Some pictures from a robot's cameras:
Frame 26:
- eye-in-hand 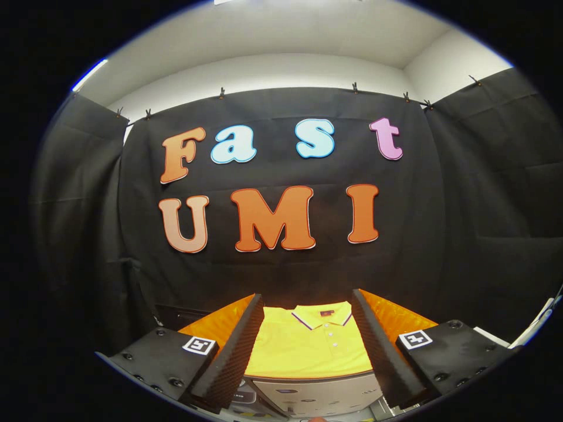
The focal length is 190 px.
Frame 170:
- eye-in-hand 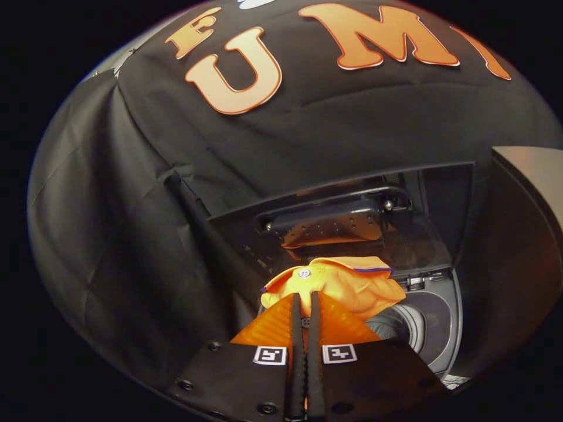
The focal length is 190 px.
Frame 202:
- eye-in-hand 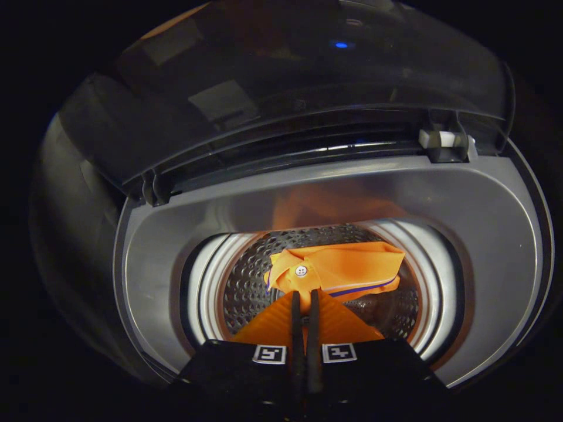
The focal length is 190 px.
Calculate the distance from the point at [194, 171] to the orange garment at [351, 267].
15.1 cm

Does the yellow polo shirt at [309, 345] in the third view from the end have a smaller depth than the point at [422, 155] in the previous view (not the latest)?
yes

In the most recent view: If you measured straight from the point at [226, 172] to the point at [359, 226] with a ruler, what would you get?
11.6 cm

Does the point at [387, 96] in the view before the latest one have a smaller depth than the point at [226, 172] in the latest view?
no

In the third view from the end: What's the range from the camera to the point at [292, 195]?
89.0 cm

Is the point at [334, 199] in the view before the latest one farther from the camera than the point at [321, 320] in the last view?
yes

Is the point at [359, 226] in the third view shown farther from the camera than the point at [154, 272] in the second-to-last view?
no

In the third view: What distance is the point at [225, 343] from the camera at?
6.1 cm

